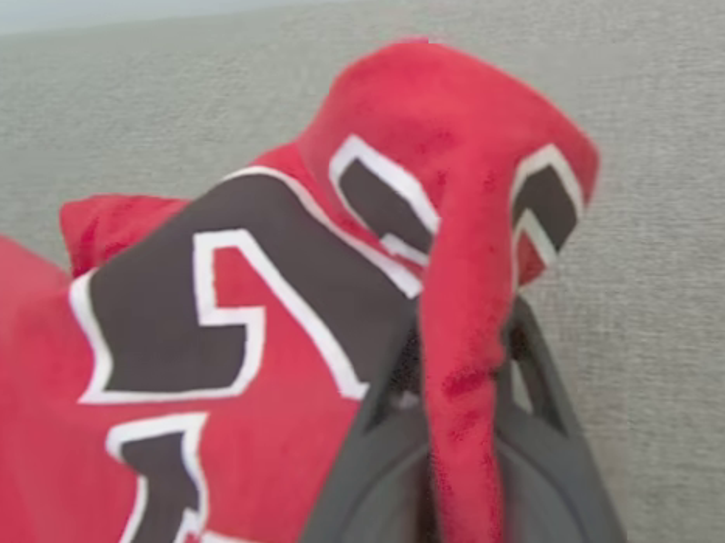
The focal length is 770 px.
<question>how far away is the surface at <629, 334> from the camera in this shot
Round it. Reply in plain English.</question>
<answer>Somewhere near 8in.</answer>
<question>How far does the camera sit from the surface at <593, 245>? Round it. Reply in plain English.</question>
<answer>9in from the camera.</answer>
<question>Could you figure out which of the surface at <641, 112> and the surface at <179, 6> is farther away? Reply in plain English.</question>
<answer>The surface at <179, 6>.</answer>
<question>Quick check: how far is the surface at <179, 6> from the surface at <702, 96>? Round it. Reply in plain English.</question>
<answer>About 20in.</answer>
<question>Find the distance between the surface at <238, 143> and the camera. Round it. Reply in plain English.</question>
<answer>12in from the camera.</answer>
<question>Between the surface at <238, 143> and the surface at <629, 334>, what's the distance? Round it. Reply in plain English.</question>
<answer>About 7in.</answer>
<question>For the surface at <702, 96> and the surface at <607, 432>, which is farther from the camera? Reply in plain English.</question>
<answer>The farther one is the surface at <702, 96>.</answer>
